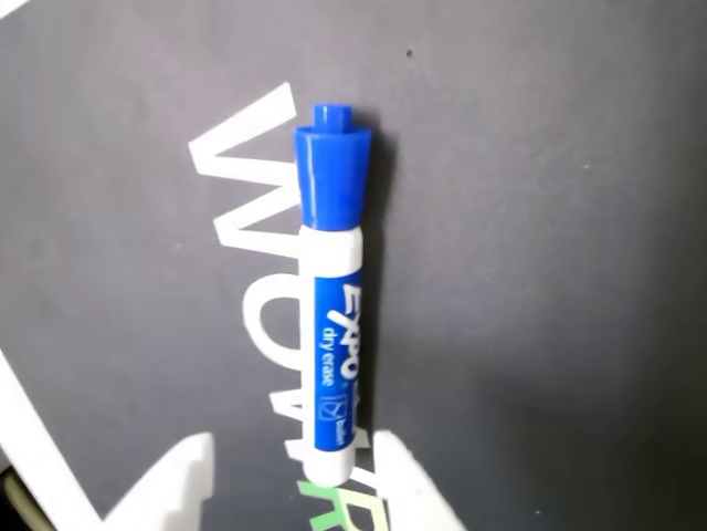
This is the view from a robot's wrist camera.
Quick one: depth of the blue marker near (335, 300)?
[1] 21 millimeters
[2] 99 millimeters
[3] 46 millimeters
[2] 99 millimeters
Please give distance of the blue marker near (335, 300) from the spot at (291, 175).
[1] 38 millimeters
[2] 77 millimeters
[3] 156 millimeters
[4] 314 millimeters
[1] 38 millimeters
Could you figure out which of the spot at (704, 360) and the spot at (137, 342) is farther away?
[1] the spot at (137, 342)
[2] the spot at (704, 360)
[1] the spot at (137, 342)
Between the spot at (283, 185) and the spot at (30, 138), which is nearer the lens?
[1] the spot at (30, 138)
[2] the spot at (283, 185)
[2] the spot at (283, 185)
Find the depth of the spot at (599, 71).
[1] 148 millimeters
[2] 77 millimeters
[3] 546 millimeters
[4] 284 millimeters
[2] 77 millimeters
